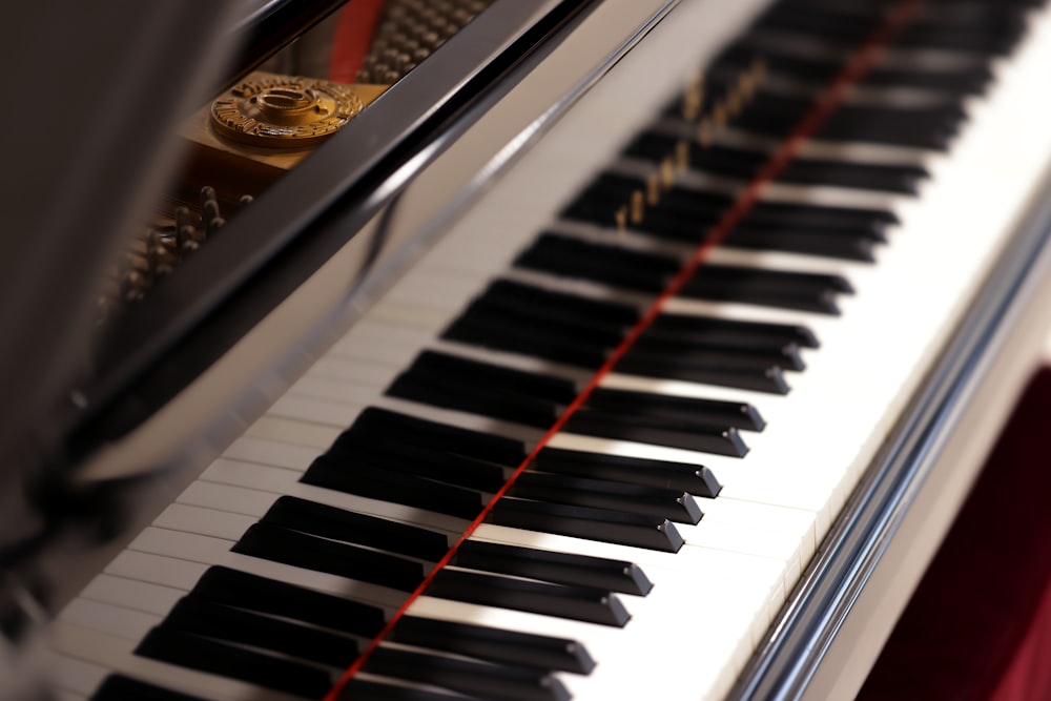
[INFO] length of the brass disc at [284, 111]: 9.2 cm
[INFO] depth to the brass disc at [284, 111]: 116.0 cm
